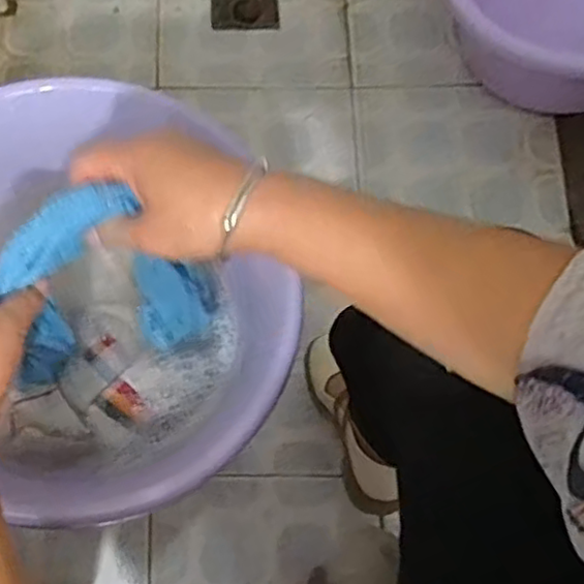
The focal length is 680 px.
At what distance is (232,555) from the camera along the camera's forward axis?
837mm

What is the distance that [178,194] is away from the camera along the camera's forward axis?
14.96 inches

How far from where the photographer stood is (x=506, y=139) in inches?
44.28

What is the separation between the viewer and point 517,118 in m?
1.138

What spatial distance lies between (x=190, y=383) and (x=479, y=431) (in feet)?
0.815

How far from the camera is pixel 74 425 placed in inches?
22.24

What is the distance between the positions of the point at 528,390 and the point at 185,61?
927 mm

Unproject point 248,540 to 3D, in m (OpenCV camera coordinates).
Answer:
(-0.059, 0.325, 0.847)

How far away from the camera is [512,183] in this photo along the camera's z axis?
3.555ft

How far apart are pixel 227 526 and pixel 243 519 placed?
0.073ft

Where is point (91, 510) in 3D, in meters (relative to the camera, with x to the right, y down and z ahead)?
(-0.148, 0.161, 0.465)

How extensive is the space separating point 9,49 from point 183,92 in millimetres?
279

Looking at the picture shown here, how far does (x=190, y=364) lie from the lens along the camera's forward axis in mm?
604

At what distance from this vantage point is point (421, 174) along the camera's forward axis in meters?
1.091

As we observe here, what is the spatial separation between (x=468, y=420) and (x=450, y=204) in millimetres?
666

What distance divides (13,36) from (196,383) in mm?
765

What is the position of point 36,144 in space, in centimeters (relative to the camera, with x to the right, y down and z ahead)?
(-23.8, -13.3, 61.8)

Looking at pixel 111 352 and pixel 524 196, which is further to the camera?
pixel 524 196

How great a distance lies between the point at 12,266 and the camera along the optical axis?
0.403 m
